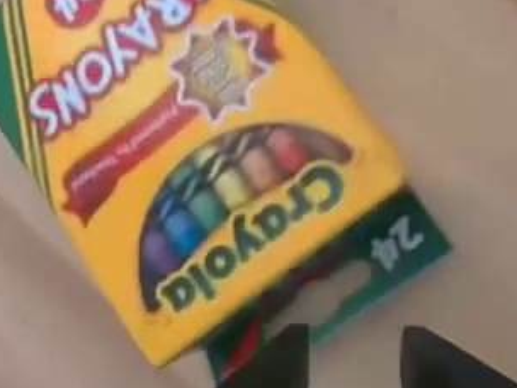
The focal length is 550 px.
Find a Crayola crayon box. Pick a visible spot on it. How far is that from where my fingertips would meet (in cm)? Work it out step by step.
Where the fingertips would meet: pixel (365, 345), depth ≈ 10.9 cm
Crayola crayon box: pixel (211, 150), depth ≈ 12.1 cm
Ahead = object depth − fingertip depth = 12.1 − 10.9 = 1.2 cm
Right of the fingertips ≈ -3.3 cm
Down from the fingertips ≈ -4.1 cm
Distance = √(ahead² + right² + down²) = √(1.2² + (-3.3)² + (-4.1)²) = 5.4 cm
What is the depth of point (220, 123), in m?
0.121
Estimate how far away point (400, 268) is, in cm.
13.8
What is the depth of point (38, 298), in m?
0.167
